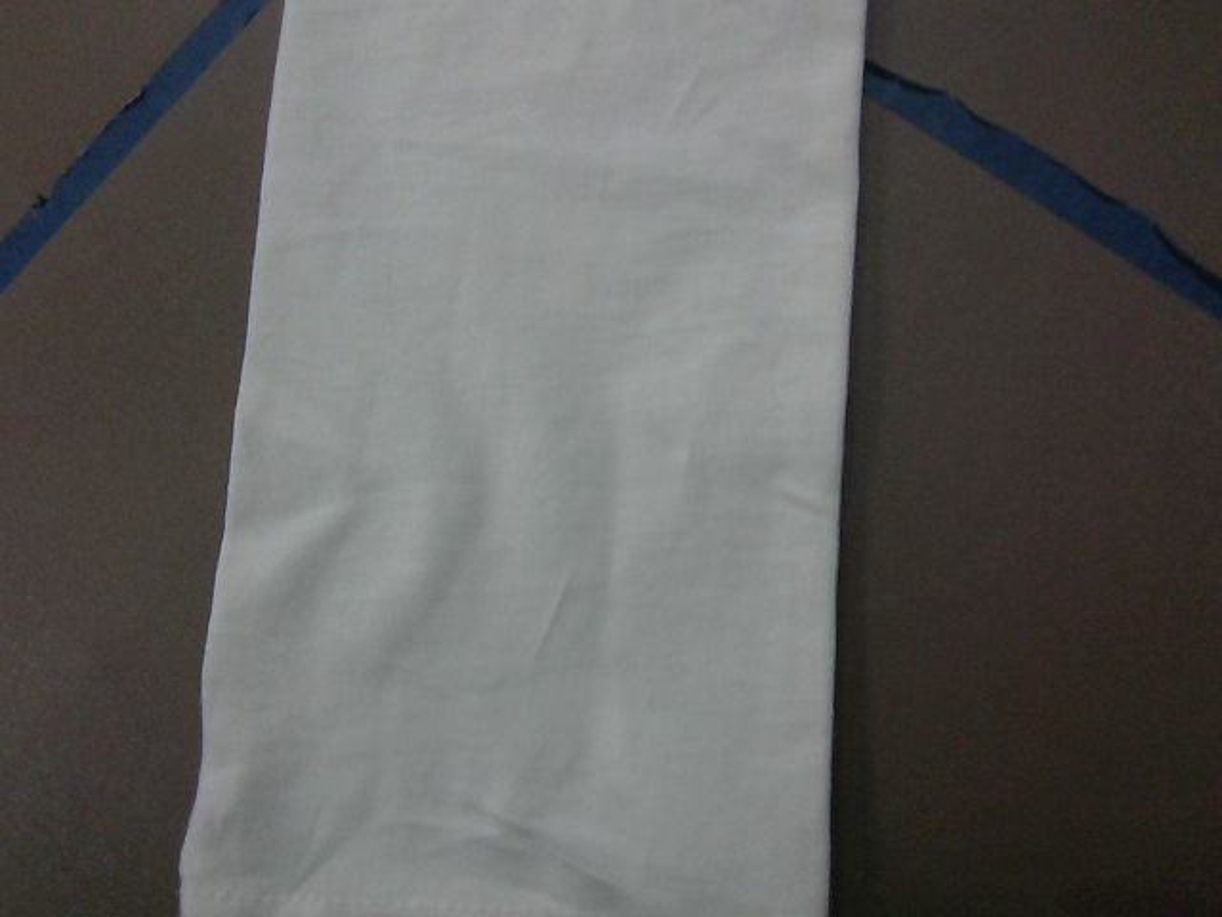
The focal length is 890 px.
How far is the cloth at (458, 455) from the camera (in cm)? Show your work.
Physical size ≈ 12.1 cm
Opposite edges: (234, 445), (839, 472)
Size in the image = √((839 − 234)² + (472 − 445)²) = 606 px
Distance from the camera = focal length × physical size ÷ size in the image = 890 × 12.1 ÷ 606 = 17.8 cm
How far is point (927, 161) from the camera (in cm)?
18.2
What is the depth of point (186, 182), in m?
0.204
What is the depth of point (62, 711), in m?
0.184
